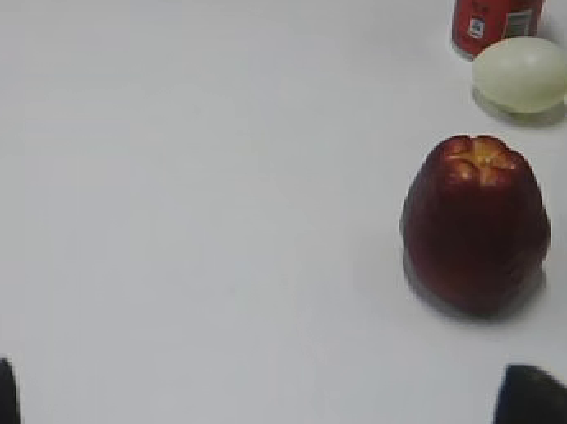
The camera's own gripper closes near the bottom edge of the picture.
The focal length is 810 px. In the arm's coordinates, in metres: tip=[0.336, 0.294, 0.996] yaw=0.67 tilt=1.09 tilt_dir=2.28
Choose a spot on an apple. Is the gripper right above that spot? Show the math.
Apple: at (475, 222)
Spot straight below the gripper: below the picture
Error right in the picture ~ 0.095 m
Error up in the picture ~ 0.191 m
Picture right, in the arm's axes = (cos(yaw), sin(yaw)) = (cos(0.67), sin(0.67)) = (0.784, 0.621)
Picture up, in the arm's axes = (-sin(yaw), cos(yaw)) = (-0.621, 0.784)
Move = error right * picture right + error up * picture up = 0.095 * (0.784, 0.621) + 0.191 * (-0.621, 0.784) = (-0.044, 0.209) m
New position = tip + move = (0.336, 0.294) + (-0.044, 0.209) = (0.292, 0.503) m
Length of the move = sqrt((-0.044)**2 + 0.209**2) = 0.214 m
Lined up (within 0.02 m)? 0.214 >= 0.02, so no
